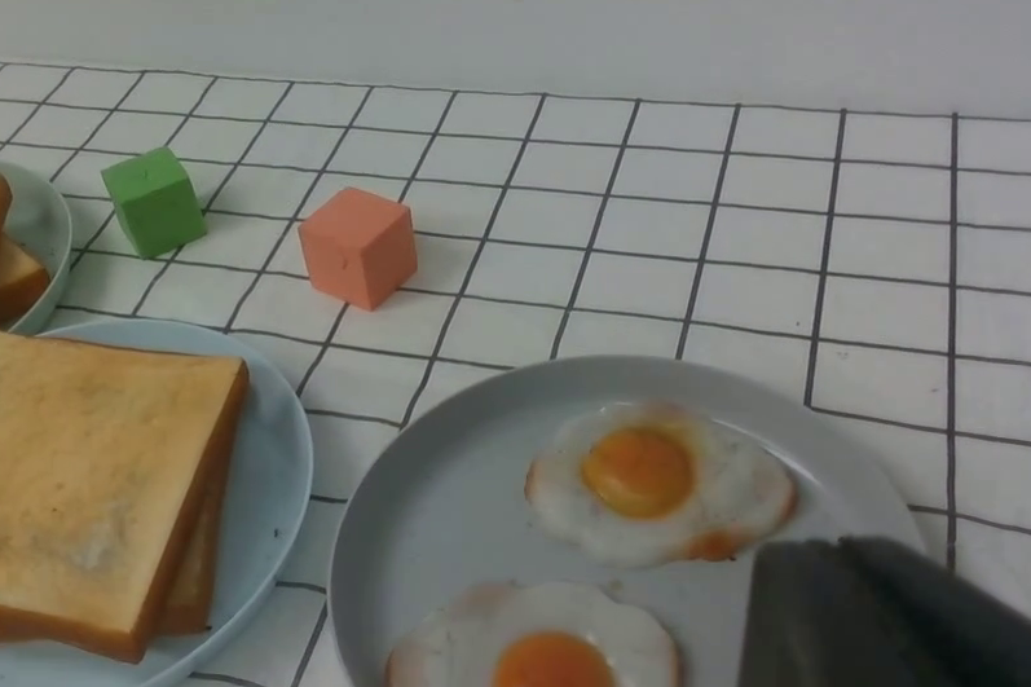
- In a 1x2 grid whose cells are indexed by decreasing x, which cell contains the pink cube at (357, 229), column 0 or column 1?
- column 1
- If this photo were mirrored left to right, would the pink cube at (357, 229) end up on the right half?
- yes
